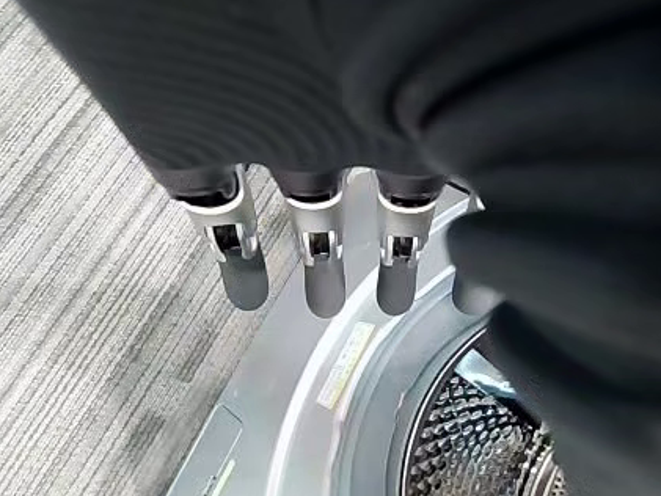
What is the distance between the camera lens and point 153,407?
0.612 m

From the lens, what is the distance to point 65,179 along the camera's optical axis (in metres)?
0.556

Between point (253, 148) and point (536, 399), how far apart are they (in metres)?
0.069

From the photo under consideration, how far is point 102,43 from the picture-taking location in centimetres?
7.6

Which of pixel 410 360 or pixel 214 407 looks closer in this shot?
pixel 410 360

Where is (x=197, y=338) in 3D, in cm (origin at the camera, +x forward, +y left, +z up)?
(62.2, 15.9, -11.1)

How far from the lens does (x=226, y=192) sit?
0.432 feet

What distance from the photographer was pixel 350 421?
0.429 metres

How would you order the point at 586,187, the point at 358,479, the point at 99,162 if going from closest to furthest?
the point at 586,187 < the point at 358,479 < the point at 99,162

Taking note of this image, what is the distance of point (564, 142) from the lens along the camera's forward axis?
5.8 centimetres

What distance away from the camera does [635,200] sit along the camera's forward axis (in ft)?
0.183

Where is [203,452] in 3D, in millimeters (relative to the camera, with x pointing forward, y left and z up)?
(606, 150, -247)

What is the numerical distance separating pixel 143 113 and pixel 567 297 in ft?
0.245

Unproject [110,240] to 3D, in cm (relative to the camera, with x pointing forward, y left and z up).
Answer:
(57.6, 23.3, 0.6)

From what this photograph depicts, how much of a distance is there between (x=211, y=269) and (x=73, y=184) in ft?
0.531

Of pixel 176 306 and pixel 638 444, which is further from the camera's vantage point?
pixel 176 306

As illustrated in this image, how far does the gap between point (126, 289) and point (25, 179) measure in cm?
14.2

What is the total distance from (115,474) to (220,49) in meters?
0.651

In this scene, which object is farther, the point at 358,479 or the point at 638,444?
the point at 358,479

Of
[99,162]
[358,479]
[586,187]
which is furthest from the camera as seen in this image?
[99,162]

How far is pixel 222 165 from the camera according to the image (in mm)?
102

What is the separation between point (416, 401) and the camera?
1.300 ft

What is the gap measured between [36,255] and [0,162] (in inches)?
3.70
